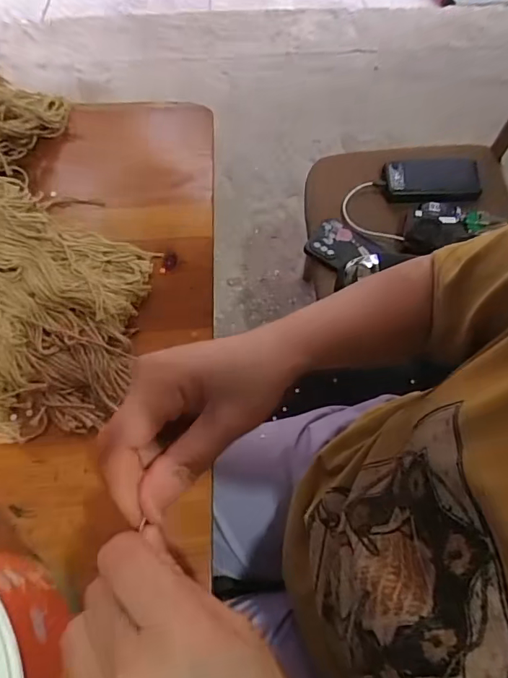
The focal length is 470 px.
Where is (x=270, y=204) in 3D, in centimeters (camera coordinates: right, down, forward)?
(4.3, -35.6, 125.8)

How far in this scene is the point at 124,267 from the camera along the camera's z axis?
0.39 metres

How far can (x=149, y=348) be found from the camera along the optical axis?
0.37 m

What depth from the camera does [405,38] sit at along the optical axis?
1531mm

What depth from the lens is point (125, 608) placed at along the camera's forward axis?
6.89 inches

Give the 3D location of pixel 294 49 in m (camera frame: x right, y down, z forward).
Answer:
(0.128, -0.925, 1.514)

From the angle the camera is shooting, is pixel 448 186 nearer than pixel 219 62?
Yes

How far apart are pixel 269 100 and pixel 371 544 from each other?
4.483ft

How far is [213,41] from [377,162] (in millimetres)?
942

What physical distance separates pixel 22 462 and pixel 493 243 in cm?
36.6

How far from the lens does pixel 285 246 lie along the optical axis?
1.24 meters

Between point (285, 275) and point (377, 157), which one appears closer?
point (377, 157)

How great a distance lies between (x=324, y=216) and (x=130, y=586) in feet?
2.50

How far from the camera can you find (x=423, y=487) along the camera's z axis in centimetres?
28.5

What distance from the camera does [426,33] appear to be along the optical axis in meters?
1.53

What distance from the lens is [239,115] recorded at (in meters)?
1.38

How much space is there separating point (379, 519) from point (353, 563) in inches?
1.39

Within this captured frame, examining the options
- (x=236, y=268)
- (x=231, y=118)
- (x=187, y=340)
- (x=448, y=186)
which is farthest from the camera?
(x=231, y=118)

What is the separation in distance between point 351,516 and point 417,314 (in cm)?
16.3

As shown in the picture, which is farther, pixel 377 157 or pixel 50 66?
pixel 50 66

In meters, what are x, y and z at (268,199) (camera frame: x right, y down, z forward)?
(0.037, -0.370, 1.260)

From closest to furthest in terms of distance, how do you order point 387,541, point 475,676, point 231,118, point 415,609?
point 475,676 < point 415,609 < point 387,541 < point 231,118

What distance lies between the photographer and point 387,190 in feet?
2.61
